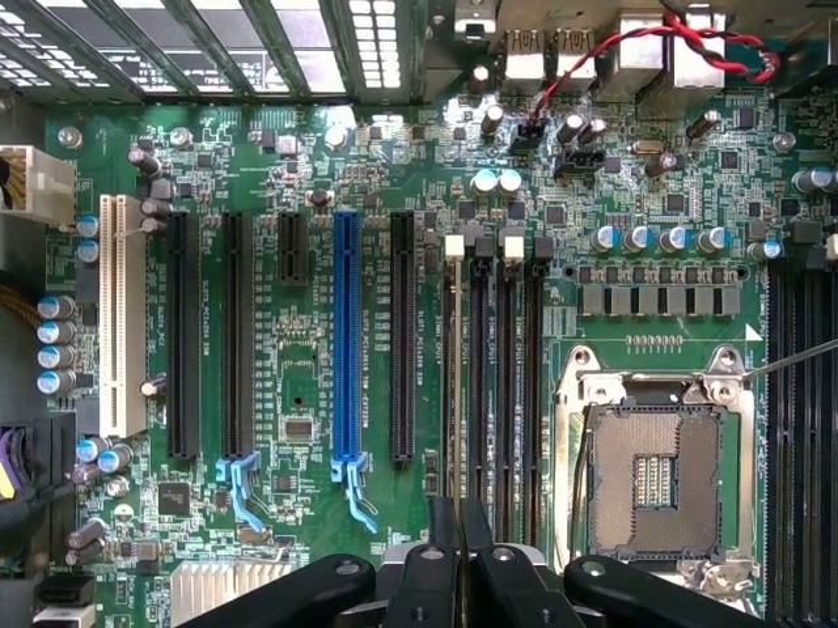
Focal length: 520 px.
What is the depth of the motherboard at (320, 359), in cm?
19.5
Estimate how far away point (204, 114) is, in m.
0.195
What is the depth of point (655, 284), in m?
0.194
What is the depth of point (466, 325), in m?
0.195
